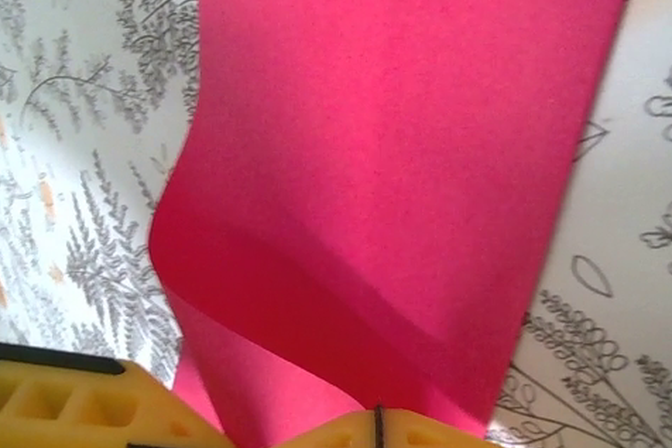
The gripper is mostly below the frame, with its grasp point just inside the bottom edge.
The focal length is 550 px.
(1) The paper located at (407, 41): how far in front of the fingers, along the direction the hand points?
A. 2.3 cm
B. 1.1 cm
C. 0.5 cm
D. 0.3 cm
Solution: A
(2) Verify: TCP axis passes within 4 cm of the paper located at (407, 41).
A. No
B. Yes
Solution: A
